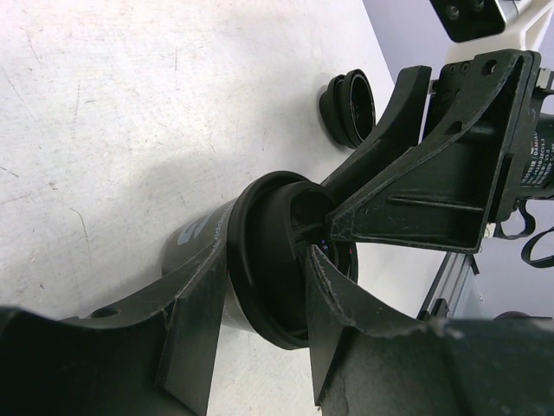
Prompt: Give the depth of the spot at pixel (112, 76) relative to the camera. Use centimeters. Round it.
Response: about 22 centimeters

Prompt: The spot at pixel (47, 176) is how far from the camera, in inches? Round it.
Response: about 7 inches

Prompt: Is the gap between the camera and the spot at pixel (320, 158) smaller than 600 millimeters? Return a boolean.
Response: true

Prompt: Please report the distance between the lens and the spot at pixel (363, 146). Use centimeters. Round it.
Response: about 22 centimeters

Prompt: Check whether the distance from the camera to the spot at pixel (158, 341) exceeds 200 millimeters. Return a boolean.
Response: false

